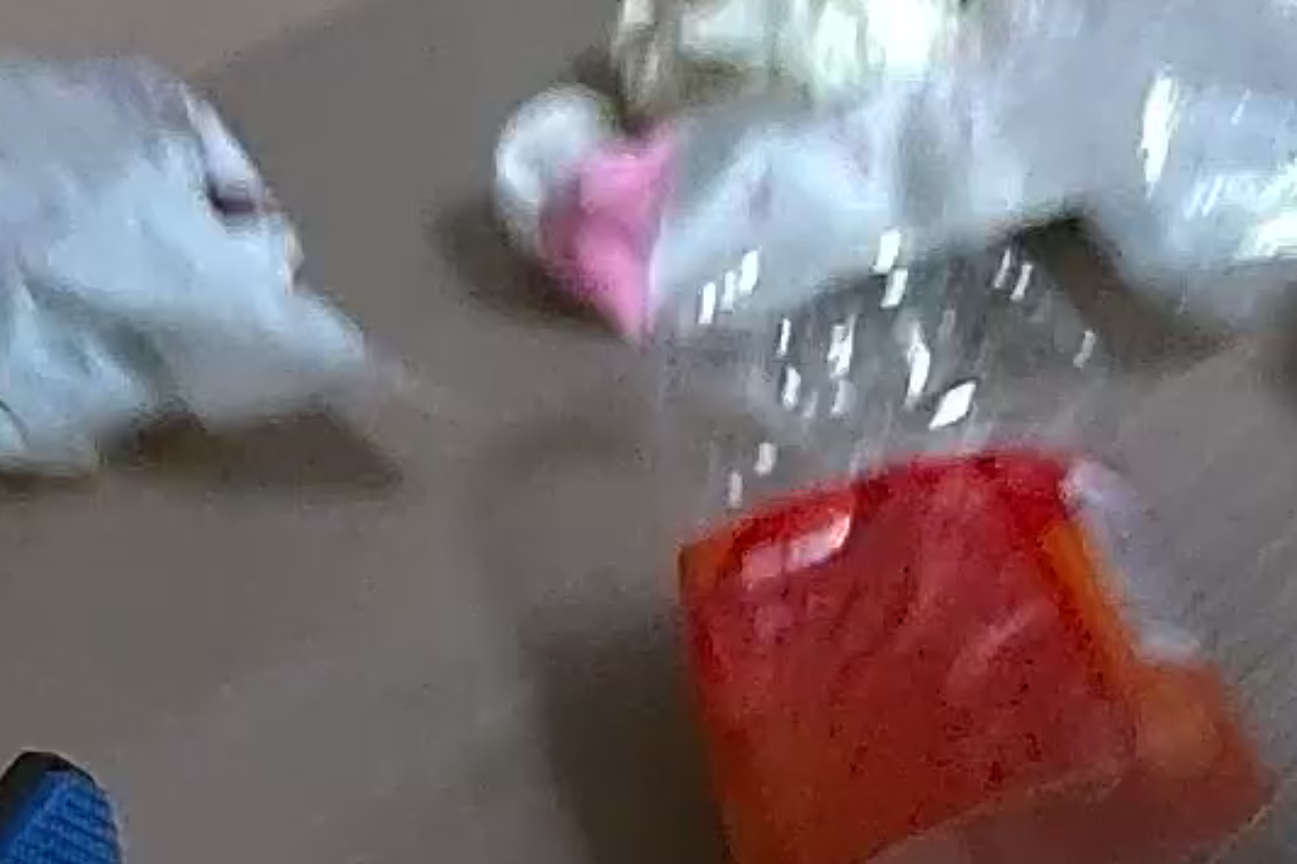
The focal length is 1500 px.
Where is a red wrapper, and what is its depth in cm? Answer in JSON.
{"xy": [947, 736], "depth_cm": 17.8}
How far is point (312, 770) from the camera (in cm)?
22.3
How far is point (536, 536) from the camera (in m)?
0.26
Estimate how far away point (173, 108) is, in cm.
27.6
